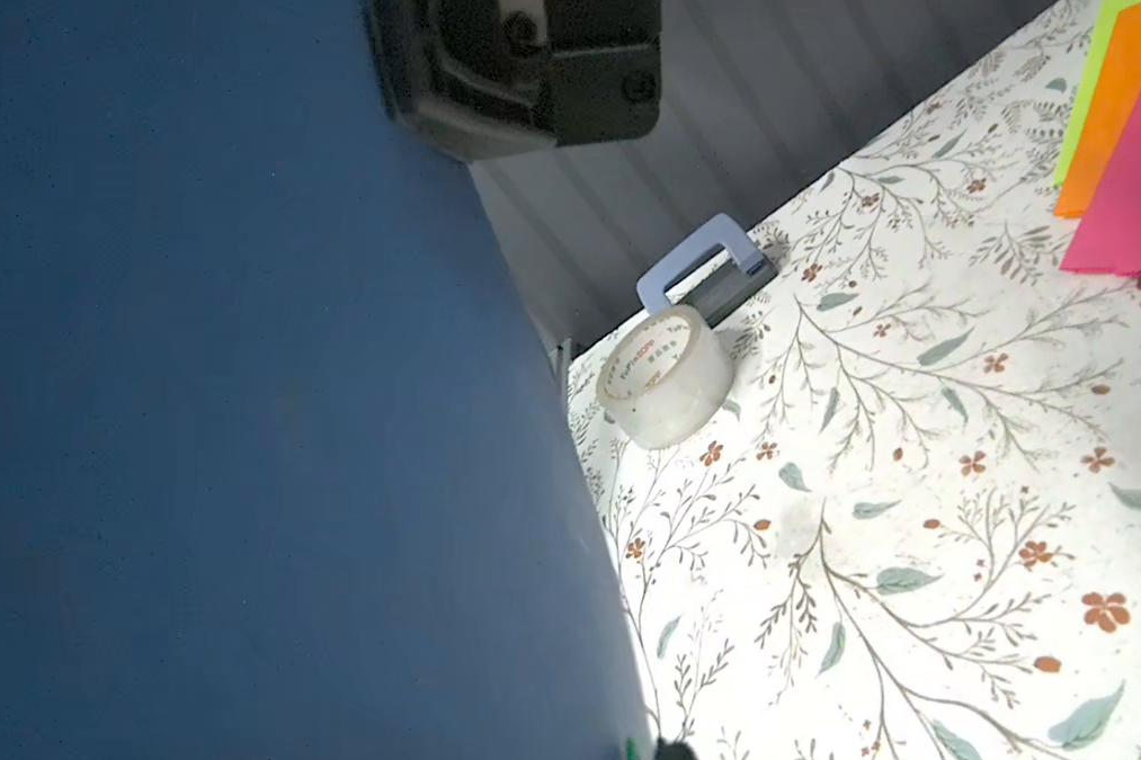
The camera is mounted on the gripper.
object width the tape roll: 93mm
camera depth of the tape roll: 539mm
